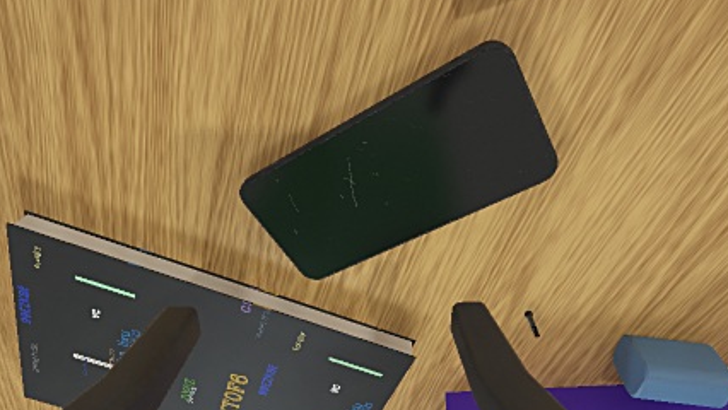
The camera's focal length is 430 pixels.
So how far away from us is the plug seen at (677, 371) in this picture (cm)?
That's 23 cm.
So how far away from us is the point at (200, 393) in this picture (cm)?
That's 30 cm.
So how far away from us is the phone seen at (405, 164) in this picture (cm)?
That's 20 cm.
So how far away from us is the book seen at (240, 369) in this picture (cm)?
That's 28 cm.
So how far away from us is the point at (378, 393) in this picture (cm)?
That's 28 cm.
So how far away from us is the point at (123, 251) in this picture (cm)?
That's 25 cm.
